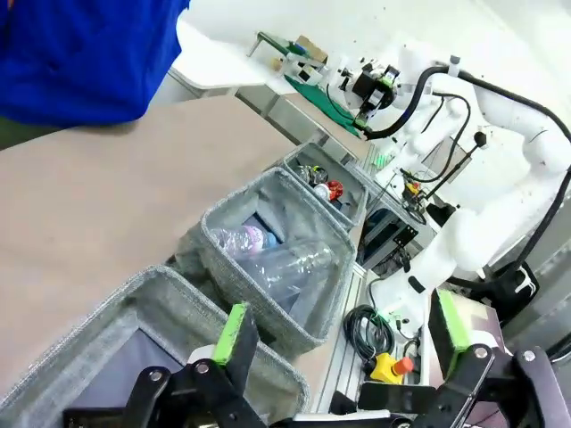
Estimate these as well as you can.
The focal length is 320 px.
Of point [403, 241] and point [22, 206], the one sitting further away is point [403, 241].
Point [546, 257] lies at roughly 8ft from the camera.
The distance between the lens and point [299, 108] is 6ft.
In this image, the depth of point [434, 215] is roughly 7ft.
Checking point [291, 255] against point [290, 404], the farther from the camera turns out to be point [291, 255].
